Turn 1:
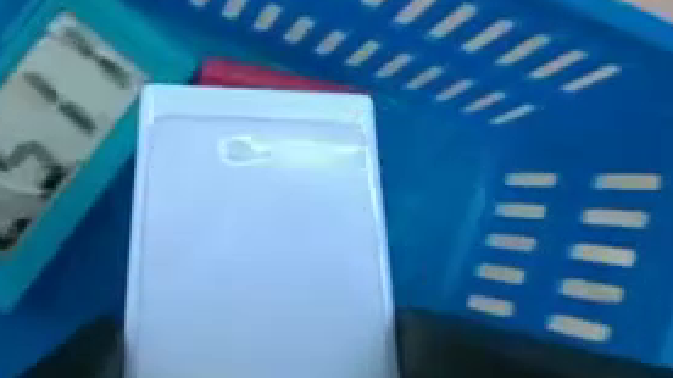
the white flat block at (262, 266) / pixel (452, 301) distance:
3.5 inches
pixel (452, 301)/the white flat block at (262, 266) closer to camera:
The white flat block at (262, 266)
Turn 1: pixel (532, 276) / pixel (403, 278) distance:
1.1 inches
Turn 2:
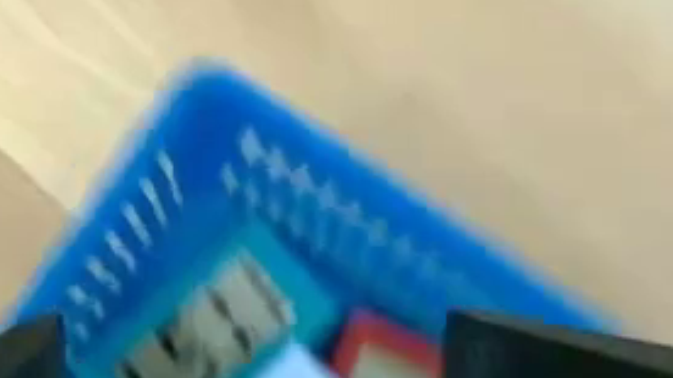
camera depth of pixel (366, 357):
8.2 inches
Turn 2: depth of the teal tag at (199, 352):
7.9 inches
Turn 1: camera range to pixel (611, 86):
5.9 inches
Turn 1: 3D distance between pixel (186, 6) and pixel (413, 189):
2.5 inches
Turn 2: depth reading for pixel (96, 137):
8.5 inches
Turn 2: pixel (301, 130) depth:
6.7 inches
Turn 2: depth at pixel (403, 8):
9.6 inches
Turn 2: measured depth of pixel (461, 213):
9.4 inches
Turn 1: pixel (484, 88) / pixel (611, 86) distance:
1.0 inches
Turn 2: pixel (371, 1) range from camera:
9.5 inches
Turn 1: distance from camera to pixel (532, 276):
6.6 inches
